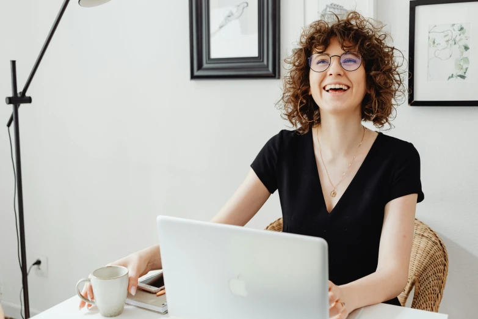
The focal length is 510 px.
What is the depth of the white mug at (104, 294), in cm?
106.9
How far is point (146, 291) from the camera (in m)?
1.130
